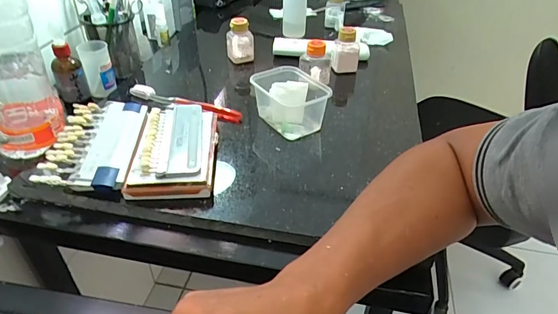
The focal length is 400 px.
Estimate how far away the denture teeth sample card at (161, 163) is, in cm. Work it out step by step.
Edge pixels: (127, 170), (214, 169)
Real size across the view ≈ 10.8 cm
Size in the image = √((214 − 127)² + (170 − 169)²) = 87 px
Distance from the camera = focal length × real size ÷ size in the image = 400 × 10.8 ÷ 87 = 49.7 cm
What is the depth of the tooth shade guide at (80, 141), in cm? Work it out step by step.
Edge pixels: (29, 180), (146, 106)
Real size across the view ≈ 17.4 cm
Size in the image = √((146 − 29)² + (180 − 106)²) = 138 px
Distance from the camera = focal length × real size ÷ size in the image = 400 × 17.4 ÷ 138 = 50.4 cm
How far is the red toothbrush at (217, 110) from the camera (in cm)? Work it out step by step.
Edge pixels: (130, 88), (242, 119)
Real size across the view ≈ 17.1 cm
Size in the image = √((242 − 130)² + (119 − 88)²) = 116 px
Distance from the camera = focal length × real size ÷ size in the image = 400 × 17.1 ÷ 116 = 59.0 cm
